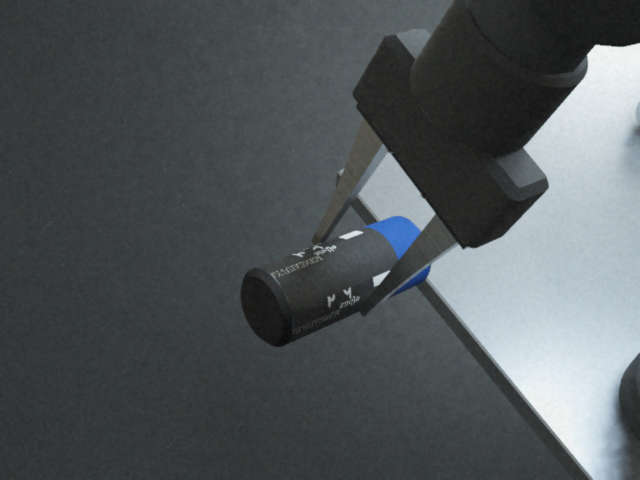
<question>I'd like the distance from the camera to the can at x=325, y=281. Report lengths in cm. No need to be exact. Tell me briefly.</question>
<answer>Roughly 53 centimetres from the viewpoint.</answer>
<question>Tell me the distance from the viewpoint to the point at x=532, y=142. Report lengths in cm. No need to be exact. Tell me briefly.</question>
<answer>About 85 centimetres from the camera.</answer>
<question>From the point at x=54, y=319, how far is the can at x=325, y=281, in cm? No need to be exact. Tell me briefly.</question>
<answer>approx 113 centimetres</answer>
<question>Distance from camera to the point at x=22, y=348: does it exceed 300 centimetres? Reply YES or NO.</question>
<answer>NO.</answer>
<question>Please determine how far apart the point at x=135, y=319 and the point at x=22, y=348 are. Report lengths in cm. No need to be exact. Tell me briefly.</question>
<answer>21 centimetres</answer>
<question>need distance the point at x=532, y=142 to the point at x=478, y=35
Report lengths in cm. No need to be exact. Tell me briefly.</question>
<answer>Around 49 centimetres.</answer>
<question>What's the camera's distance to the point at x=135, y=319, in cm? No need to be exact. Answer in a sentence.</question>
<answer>It's roughly 154 centimetres from the lens.</answer>
